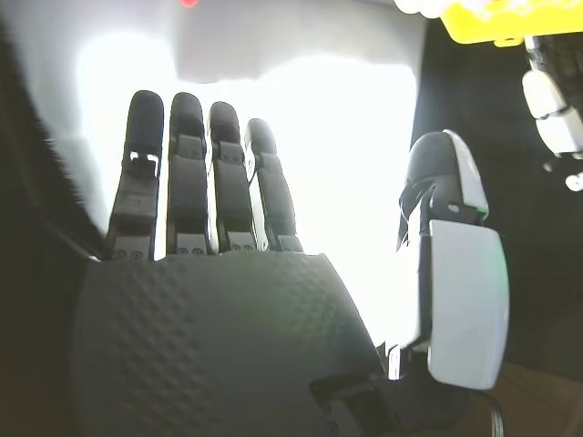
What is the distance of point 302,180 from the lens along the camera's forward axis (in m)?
0.475

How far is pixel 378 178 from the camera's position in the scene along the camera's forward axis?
0.549m

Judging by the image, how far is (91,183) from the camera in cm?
33.9

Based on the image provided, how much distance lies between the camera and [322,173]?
0.488m

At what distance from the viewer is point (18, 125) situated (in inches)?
11.46

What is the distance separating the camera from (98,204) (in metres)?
0.351
